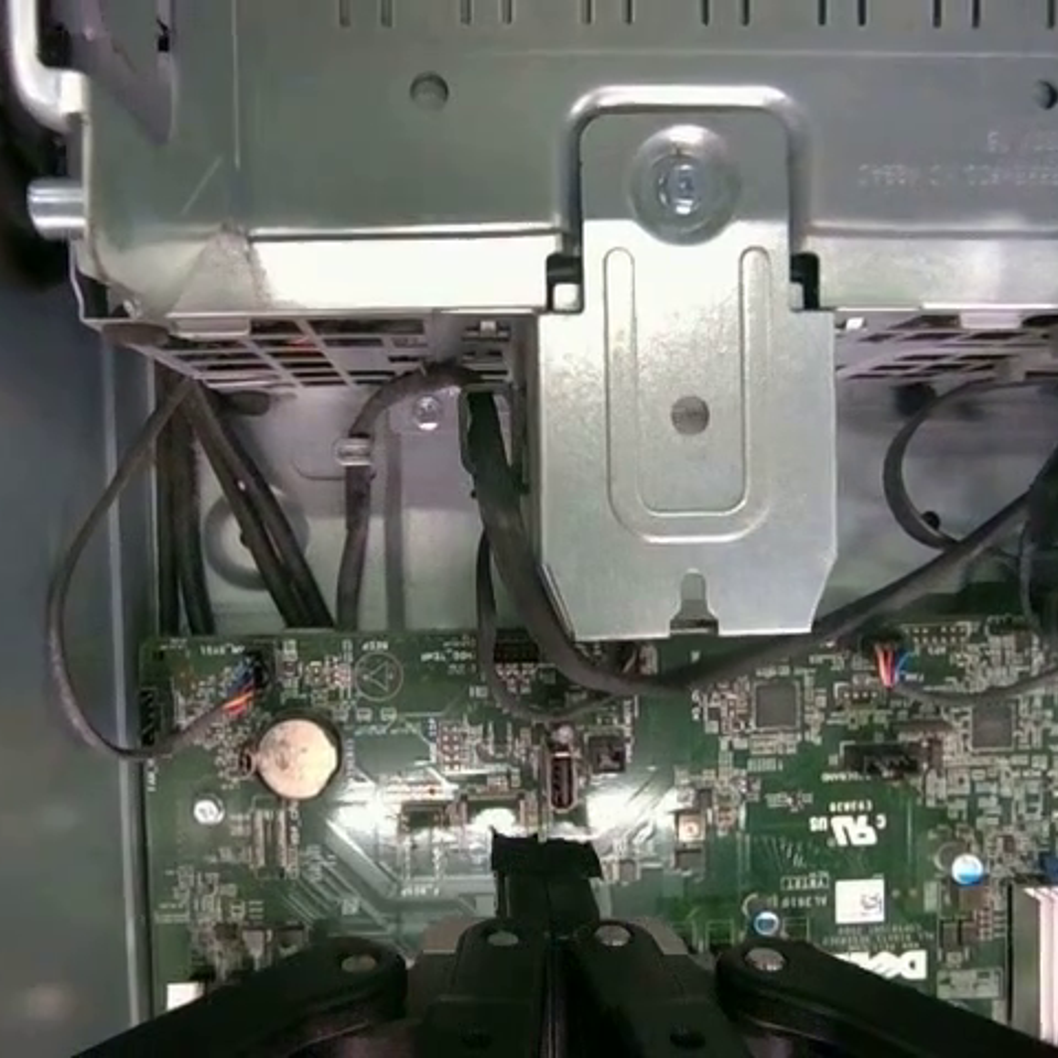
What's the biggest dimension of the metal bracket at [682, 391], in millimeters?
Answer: 83 millimeters
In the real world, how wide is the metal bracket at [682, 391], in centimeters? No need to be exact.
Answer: 5 centimeters
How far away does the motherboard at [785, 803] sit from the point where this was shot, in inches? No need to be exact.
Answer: 9 inches
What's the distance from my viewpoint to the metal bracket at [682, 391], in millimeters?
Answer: 142 millimeters
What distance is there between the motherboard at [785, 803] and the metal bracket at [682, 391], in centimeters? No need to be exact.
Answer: 14 centimeters
